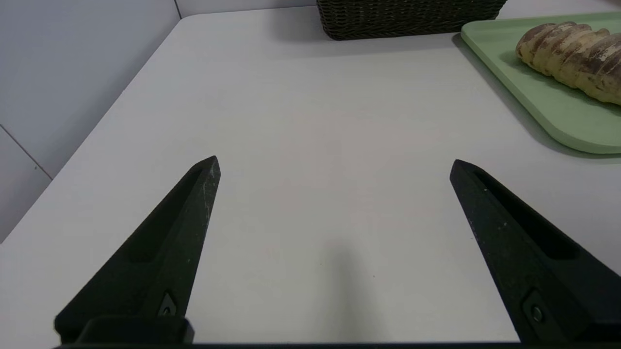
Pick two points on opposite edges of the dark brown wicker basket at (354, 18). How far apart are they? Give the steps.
True size ≈ 22.1 cm
Edge pixels: (321, 19), (484, 19)
Size in pixels = 484 - 321 = 163 px
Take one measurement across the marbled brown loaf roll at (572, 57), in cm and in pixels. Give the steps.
True size ≈ 6.4 cm
Edge pixels: (566, 84), (581, 24)
Size in pixels = sqrt((581 - 566)^2 + (84 - 24)^2) = 62 px
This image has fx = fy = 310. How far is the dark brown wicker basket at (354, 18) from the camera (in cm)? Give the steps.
Distance from the camera = focal length * true size / size in pixels = 310 * 22.1 / 163 = 42.0 cm
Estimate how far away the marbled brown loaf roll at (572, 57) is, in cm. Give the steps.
Distance from the camera = focal length * true size / size in pixels = 310 * 6.4 / 62 = 32.0 cm
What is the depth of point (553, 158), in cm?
24.6
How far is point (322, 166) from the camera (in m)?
0.257
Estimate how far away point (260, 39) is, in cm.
45.5
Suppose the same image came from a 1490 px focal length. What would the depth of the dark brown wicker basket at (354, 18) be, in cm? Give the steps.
Distance from the camera = focal length * true size / size in pixels = 1490 * 22.1 / 163 = 202.0 cm
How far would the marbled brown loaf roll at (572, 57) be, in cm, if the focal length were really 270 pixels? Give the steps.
Distance from the camera = focal length * true size / size in pixels = 270 * 6.4 / 62 = 27.9 cm
